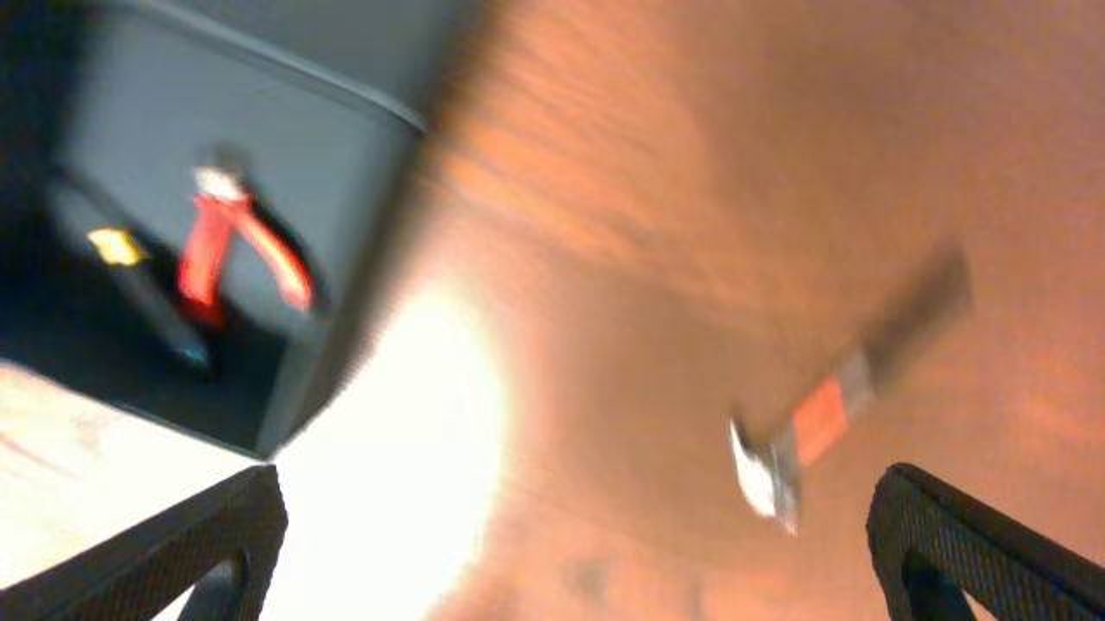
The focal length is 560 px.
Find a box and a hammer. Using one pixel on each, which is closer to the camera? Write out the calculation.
Box: at (285, 80), depth ≈ 31.9 cm
Hammer: at (772, 463), depth ≈ 36.0 cm
Comparison: 31.9 < 36.0
Closer: box
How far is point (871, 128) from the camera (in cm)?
32.5
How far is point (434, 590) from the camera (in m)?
0.37
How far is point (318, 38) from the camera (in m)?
0.32
